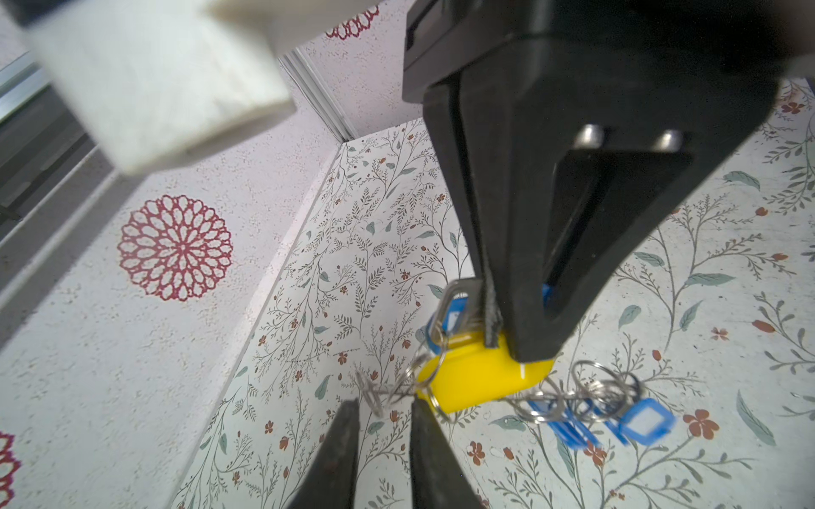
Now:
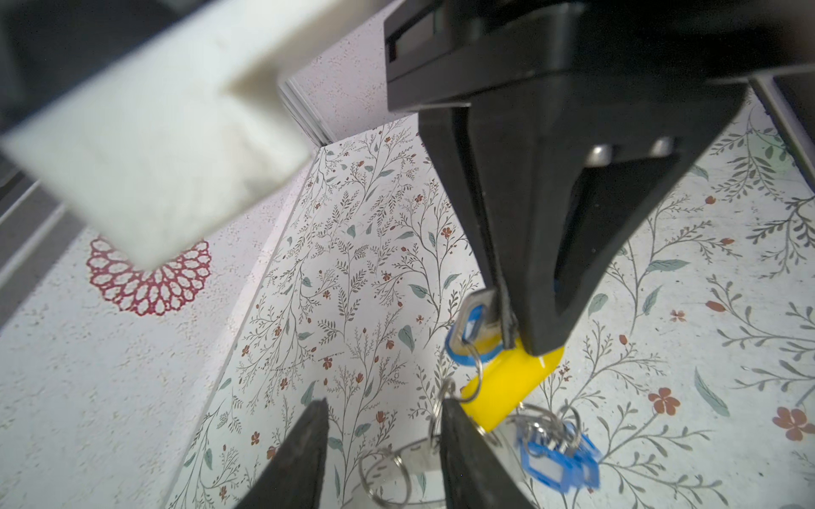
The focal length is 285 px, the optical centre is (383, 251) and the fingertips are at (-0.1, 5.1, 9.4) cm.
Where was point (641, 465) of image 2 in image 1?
[672, 490]
